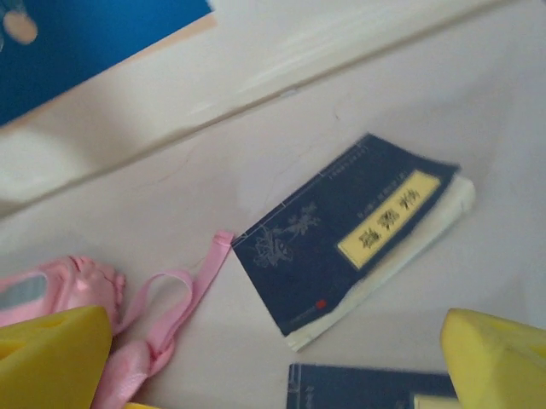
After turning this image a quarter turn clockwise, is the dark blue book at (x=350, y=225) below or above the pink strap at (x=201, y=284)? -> below
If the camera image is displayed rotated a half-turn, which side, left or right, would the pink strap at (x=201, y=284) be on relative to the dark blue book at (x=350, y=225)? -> right
